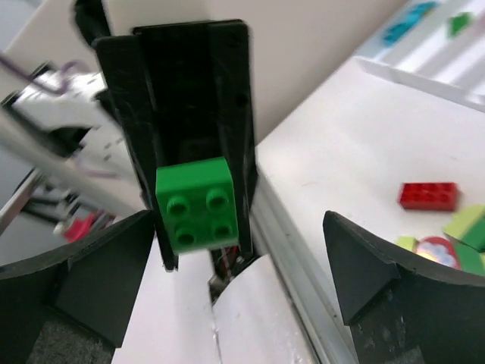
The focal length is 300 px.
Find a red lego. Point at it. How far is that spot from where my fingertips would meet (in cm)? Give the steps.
Where the fingertips would meet: pixel (237, 218), depth ≈ 14.9 cm
Red lego: pixel (418, 196), depth ≈ 37.9 cm
Ahead = object depth - fingertip depth = 37.9 - 14.9 = 23.0 cm
Right of the fingertips ≈ 22.3 cm
Down from the fingertips ≈ 0.3 cm
Straight-line distance = √(ahead² + right² + down²) = √(23.0² + 22.3² + 0.3²) = 32.0 cm
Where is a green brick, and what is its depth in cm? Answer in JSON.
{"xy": [194, 192], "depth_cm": 12.1}
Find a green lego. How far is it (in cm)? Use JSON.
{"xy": [462, 20], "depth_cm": 52.5}
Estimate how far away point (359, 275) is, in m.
0.10
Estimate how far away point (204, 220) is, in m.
0.13
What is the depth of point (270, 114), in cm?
82.3
